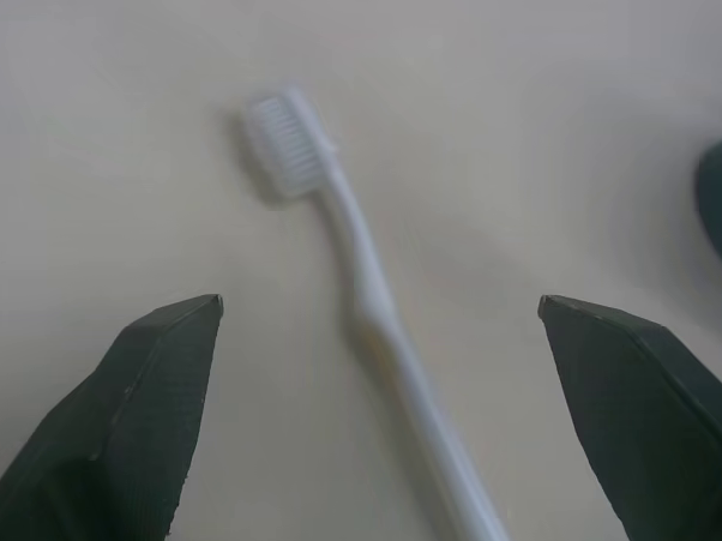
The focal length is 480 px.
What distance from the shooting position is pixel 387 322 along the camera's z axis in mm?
138

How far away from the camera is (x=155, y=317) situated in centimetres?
7.7

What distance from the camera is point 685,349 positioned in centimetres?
6.7

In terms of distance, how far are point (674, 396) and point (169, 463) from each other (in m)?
0.072

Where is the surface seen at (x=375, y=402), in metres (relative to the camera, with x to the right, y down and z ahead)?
(0.004, 0.036, 0.129)

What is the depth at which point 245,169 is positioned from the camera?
0.479 ft

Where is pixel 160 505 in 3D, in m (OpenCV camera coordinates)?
(-0.029, 0.034, 0.067)

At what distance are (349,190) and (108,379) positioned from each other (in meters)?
0.099

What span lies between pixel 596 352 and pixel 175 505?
0.237 ft

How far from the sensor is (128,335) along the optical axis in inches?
2.78

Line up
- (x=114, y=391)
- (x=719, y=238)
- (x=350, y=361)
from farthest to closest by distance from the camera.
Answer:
(x=719, y=238)
(x=350, y=361)
(x=114, y=391)

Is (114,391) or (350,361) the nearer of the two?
(114,391)

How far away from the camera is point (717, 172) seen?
0.629 ft

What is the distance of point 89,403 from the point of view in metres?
0.060

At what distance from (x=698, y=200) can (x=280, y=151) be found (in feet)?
0.553

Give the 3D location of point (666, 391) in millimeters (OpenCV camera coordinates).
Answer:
(41, 16, 64)

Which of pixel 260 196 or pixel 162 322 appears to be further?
pixel 260 196

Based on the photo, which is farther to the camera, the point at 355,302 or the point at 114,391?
the point at 355,302

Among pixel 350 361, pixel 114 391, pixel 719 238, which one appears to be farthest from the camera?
pixel 719 238

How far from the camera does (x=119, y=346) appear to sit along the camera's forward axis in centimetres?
6.8

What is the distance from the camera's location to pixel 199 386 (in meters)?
0.085
